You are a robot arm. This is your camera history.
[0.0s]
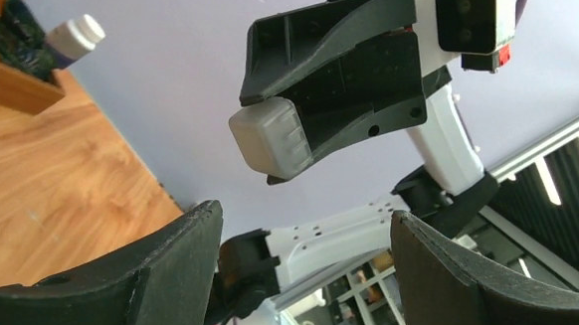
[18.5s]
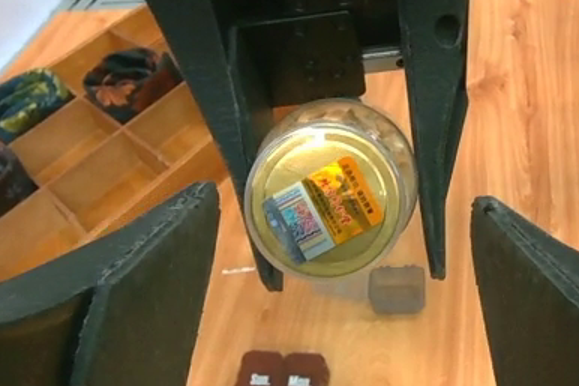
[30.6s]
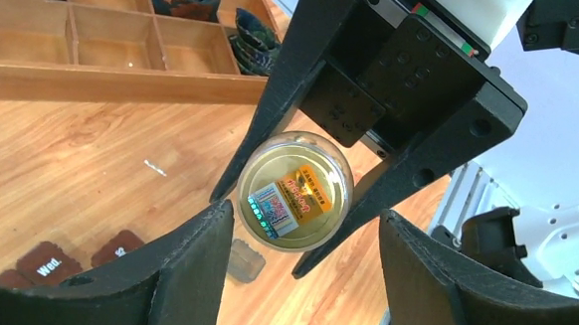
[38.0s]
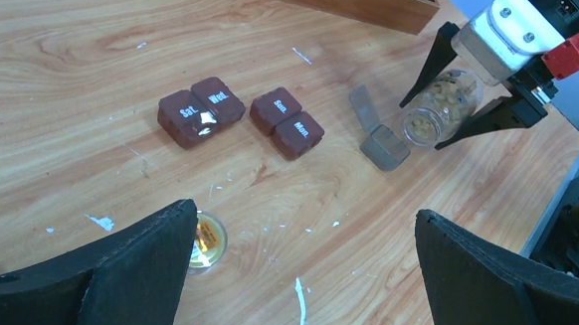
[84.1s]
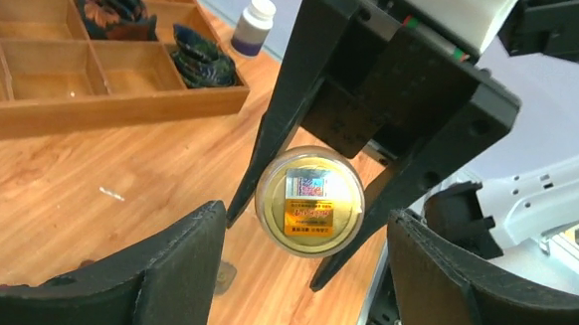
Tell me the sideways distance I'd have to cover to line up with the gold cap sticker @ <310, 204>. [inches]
right by 0.1 inches
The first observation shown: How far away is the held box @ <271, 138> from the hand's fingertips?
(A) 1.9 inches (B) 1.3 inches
(A) 1.9 inches
